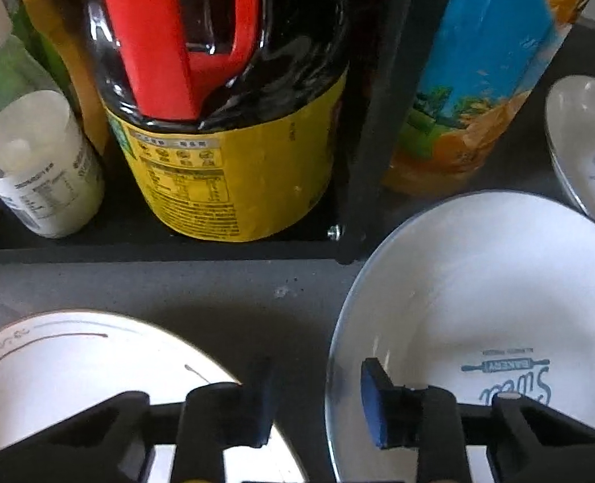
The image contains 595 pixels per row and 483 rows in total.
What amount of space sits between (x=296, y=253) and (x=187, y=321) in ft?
0.222

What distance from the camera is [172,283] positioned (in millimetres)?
222

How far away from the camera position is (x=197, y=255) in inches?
8.52

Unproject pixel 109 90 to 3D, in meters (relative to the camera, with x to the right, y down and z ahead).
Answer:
(-0.068, -0.055, 0.134)

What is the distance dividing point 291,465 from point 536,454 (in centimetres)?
11.2

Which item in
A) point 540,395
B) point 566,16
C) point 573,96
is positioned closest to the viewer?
point 566,16

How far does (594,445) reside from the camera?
0.062m

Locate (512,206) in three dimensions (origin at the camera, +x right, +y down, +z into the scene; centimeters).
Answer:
(11.5, -2.0, 20.7)

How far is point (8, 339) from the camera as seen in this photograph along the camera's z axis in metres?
0.170

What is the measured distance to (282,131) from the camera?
143 mm

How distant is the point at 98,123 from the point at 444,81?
165 mm

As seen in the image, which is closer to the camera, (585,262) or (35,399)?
(35,399)

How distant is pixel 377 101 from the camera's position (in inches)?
4.76

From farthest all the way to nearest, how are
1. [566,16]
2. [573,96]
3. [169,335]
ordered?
[573,96]
[169,335]
[566,16]

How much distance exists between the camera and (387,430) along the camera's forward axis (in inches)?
4.08

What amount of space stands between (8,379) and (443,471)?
0.207 m

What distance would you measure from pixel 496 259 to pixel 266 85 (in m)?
0.158

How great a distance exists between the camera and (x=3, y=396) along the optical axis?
0.557ft

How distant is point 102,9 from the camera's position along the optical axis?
0.393ft

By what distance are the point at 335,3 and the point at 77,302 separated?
19.9 centimetres

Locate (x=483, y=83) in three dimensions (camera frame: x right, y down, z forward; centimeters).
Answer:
(7.7, -6.8, 15.6)

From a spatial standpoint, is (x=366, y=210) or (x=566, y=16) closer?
(x=566, y=16)

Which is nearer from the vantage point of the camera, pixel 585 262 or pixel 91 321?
pixel 91 321
